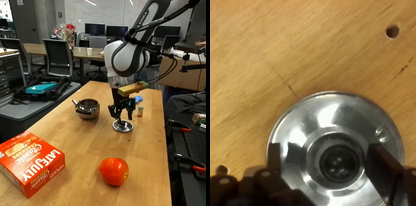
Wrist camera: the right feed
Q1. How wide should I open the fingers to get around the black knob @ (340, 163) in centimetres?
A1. 2.4

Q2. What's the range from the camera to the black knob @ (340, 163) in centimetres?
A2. 17.3

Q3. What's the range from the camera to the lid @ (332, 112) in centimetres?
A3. 17.9

